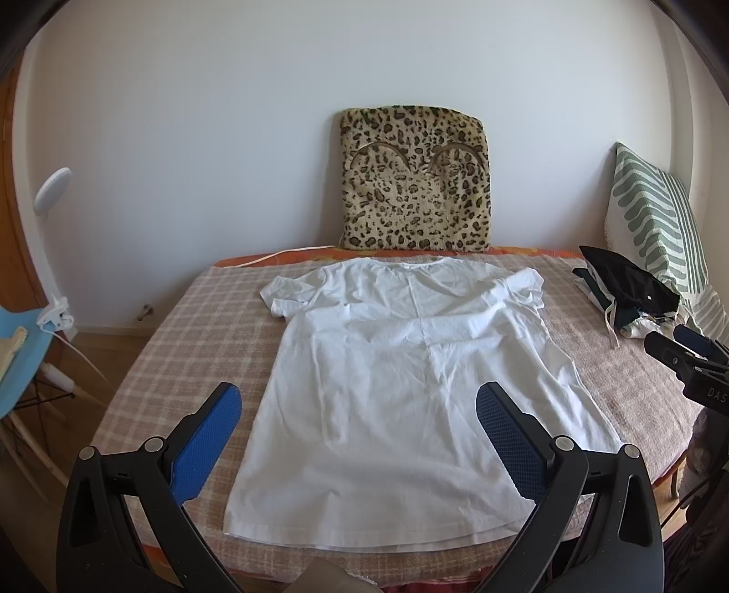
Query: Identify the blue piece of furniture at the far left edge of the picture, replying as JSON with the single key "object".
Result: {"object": "chair"}
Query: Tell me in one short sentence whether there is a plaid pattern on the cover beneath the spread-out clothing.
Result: Yes, the cover has a plaid pattern.
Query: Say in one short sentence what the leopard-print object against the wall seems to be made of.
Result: It seems to be made of soft, plush fabric.
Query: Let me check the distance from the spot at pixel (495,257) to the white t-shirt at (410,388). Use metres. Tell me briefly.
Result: It comes to 0.450 metres.
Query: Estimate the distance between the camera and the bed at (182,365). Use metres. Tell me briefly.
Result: I'd estimate 0.353 metres.
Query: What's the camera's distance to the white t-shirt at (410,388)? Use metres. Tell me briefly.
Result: Somewhere near 0.306 metres.
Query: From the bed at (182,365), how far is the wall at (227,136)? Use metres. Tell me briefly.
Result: ~0.588 metres
